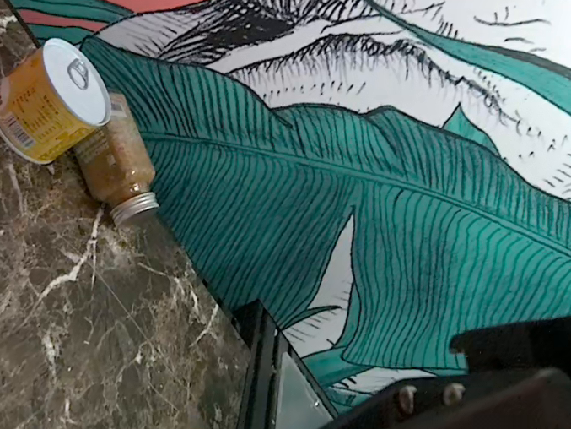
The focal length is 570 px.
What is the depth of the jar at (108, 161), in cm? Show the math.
Actual size ≈ 5.9 cm
Edge pixels: (82, 172), (144, 147)
Apparent size = √((144 - 82)² + (172 - 147)²) = 67 px
Depth = focal length × actual size / apparent size = 570 × 5.9 / 67 = 50.2 cm
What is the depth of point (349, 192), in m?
0.650
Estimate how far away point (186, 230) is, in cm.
69.6
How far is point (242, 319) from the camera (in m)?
0.702
